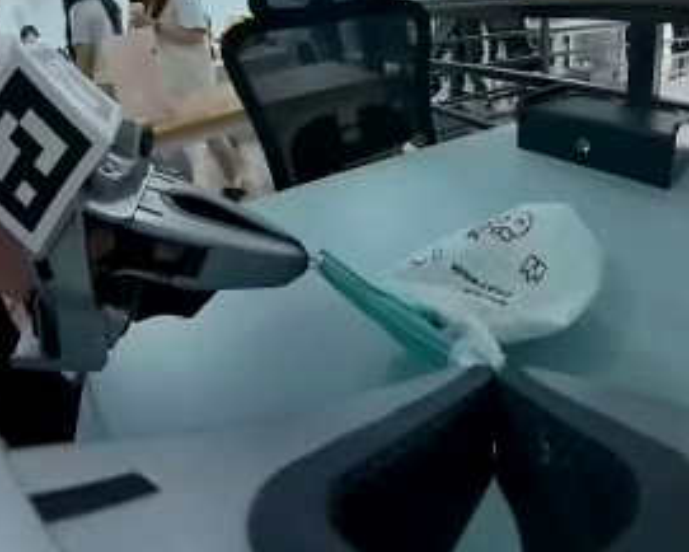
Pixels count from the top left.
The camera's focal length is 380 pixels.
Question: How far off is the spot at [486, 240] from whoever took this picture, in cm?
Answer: That's 23 centimetres.

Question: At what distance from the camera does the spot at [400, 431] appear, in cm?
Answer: Looks like 8 centimetres.

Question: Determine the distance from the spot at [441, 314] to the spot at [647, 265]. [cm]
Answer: Looks like 22 centimetres.

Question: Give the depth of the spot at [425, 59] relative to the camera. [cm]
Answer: Maybe 88 centimetres.

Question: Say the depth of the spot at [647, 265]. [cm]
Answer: Its depth is about 27 centimetres.

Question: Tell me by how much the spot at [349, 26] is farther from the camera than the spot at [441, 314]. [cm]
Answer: Looks like 63 centimetres.

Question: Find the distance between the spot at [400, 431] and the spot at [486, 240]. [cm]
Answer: My estimate is 18 centimetres.

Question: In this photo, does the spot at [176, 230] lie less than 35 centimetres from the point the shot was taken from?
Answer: yes

